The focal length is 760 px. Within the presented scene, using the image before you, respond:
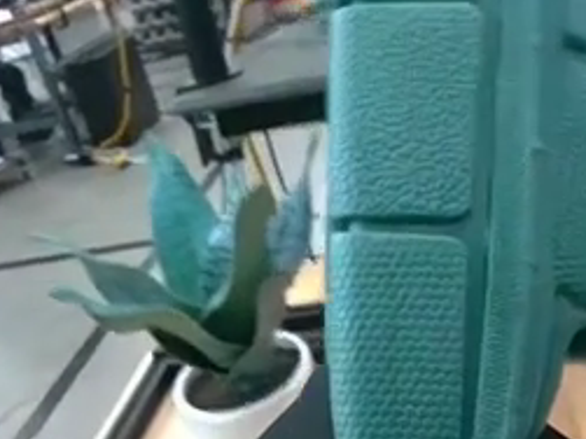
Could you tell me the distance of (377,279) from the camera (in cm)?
7.8

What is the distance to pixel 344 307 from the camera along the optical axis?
80 mm

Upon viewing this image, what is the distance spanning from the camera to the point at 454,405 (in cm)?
7.5

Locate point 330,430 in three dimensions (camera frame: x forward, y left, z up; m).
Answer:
(0.080, -0.004, -0.023)

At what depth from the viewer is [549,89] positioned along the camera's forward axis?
7.8cm

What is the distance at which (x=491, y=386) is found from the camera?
0.07 meters

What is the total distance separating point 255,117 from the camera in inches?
39.41

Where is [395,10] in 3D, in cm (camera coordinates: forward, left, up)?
(7.8, -1.1, 2.1)

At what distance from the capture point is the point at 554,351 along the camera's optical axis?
0.266ft

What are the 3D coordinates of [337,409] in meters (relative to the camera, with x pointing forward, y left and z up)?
(0.079, -0.005, -0.020)

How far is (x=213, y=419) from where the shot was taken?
0.50 meters

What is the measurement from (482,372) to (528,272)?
11mm

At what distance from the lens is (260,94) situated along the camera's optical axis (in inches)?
38.99
